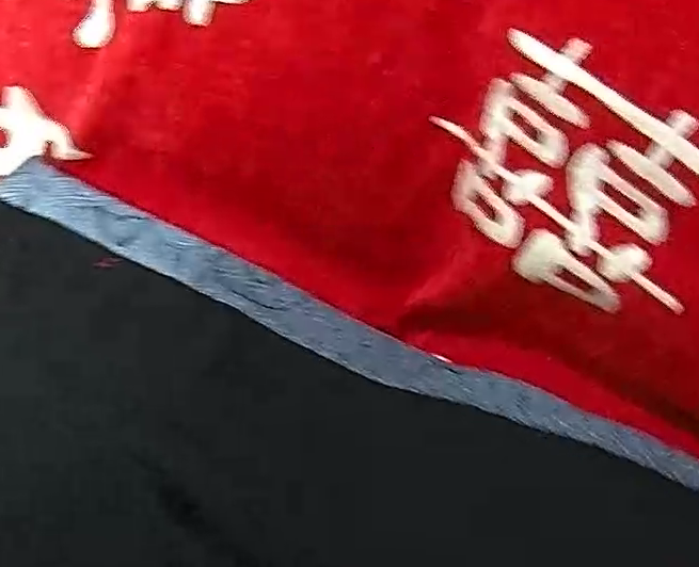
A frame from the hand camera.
The estimated depth of pixel [352, 172] from the camera is 17.9 inches.
When pixel [2, 540] and pixel [5, 235] are compared by distance to the camera, the closer is pixel [2, 540].
Measured from the camera, pixel [174, 135] is 18.8 inches away.
Along the camera's viewing axis, pixel [658, 216] is 14.0 inches out.
The camera is separated from pixel [318, 192] by 18.6 inches.
Between pixel [124, 119] and pixel [658, 216], the distance is 15.2 inches.
